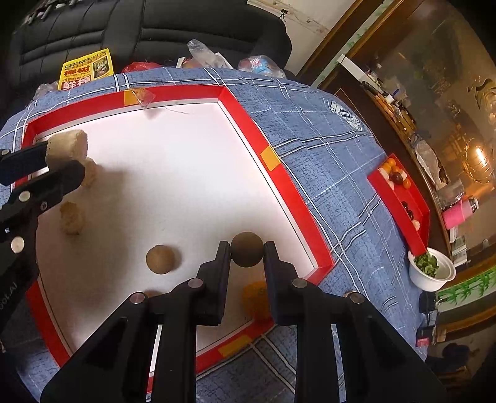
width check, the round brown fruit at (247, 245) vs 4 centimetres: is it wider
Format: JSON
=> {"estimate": false}
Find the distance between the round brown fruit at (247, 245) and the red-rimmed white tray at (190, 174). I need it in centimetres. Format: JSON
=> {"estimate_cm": 10.1}
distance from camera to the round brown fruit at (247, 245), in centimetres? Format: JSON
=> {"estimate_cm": 11.0}
